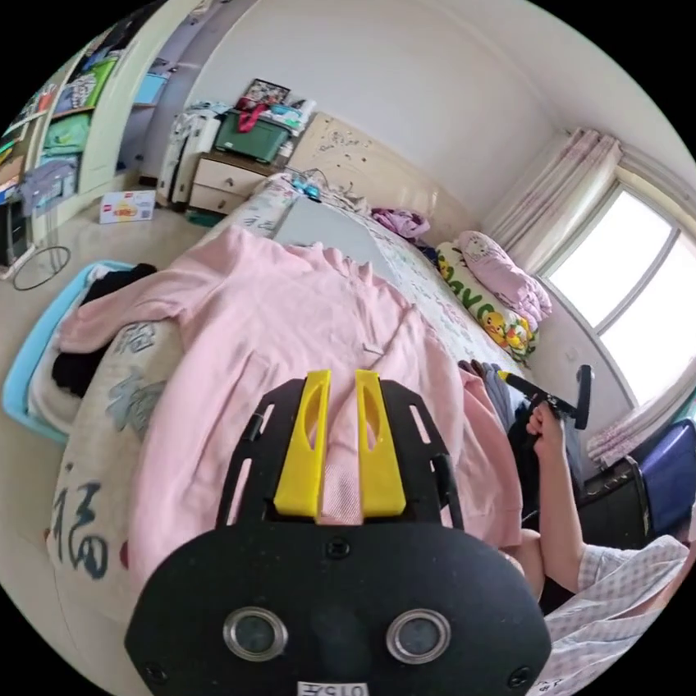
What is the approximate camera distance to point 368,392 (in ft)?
0.346

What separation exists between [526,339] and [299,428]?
1.635 m

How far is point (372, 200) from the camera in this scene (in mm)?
1644

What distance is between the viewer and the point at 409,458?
0.233 ft

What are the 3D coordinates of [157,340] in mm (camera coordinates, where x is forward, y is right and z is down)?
(227, -236, -14)

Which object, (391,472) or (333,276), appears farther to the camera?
(333,276)

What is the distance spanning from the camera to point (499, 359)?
0.971 meters

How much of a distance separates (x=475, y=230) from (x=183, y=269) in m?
2.511

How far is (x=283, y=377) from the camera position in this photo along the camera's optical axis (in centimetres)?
26.1

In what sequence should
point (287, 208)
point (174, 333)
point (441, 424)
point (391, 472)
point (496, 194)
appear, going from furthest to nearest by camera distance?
point (496, 194) → point (287, 208) → point (441, 424) → point (174, 333) → point (391, 472)

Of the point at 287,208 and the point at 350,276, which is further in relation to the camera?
the point at 287,208

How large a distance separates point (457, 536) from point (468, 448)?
39.2cm

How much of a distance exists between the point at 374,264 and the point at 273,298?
0.541 m

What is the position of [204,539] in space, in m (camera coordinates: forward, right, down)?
(0.039, -0.037, 0.049)

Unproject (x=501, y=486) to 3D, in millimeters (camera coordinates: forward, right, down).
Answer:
(316, 285, 248)

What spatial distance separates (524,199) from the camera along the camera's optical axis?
1.481m

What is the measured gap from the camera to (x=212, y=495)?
0.137 m

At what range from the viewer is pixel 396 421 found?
0.087 m

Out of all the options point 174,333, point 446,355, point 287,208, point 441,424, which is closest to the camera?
point 174,333

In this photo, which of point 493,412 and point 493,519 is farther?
point 493,412

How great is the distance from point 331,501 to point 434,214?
2272 millimetres

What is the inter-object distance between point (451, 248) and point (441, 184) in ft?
2.403

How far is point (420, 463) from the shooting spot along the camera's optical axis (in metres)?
0.069
